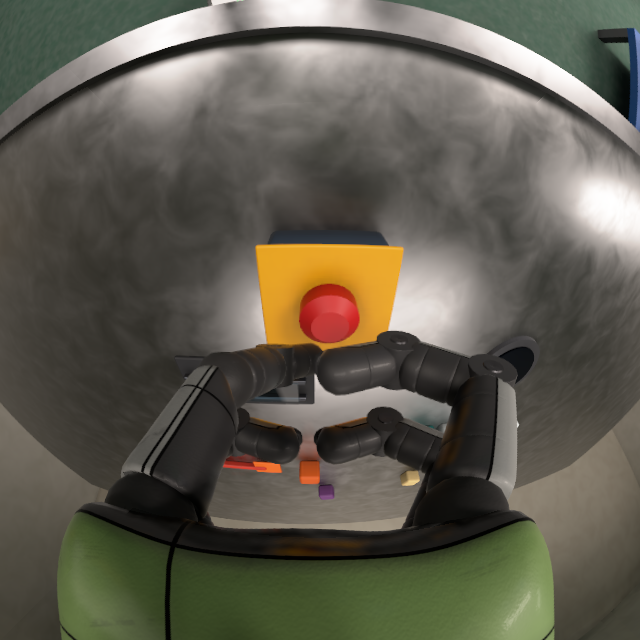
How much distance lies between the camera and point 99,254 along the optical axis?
229 mm

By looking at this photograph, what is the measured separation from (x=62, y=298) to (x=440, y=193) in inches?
18.19

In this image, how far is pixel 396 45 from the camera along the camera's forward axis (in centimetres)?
13.1

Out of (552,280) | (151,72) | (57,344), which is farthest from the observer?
(57,344)

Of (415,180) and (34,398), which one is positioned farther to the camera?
(34,398)

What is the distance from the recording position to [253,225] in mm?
226

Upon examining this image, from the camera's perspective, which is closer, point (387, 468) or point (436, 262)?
point (436, 262)

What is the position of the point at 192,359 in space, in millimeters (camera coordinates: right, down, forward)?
(-158, 49, 317)

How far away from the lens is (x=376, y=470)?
0.559 m

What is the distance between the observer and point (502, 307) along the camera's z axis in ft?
0.938

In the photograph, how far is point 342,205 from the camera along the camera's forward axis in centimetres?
21.8

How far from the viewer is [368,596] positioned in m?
0.019

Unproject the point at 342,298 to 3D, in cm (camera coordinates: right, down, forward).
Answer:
(1.6, -1.5, 19.6)

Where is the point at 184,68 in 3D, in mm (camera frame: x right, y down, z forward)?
(-107, -198, 135)

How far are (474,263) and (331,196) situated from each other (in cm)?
16.0

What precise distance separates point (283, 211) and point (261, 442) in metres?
0.185

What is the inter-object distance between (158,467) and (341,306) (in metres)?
0.166

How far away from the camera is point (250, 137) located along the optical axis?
0.589 ft

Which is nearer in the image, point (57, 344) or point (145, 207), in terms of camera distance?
point (145, 207)

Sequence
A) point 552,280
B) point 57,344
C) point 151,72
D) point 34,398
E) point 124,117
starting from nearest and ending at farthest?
point 151,72 → point 124,117 → point 552,280 → point 57,344 → point 34,398

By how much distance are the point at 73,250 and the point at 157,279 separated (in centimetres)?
12.3

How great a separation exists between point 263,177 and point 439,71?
173 millimetres

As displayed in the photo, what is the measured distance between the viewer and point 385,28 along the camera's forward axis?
0.374ft
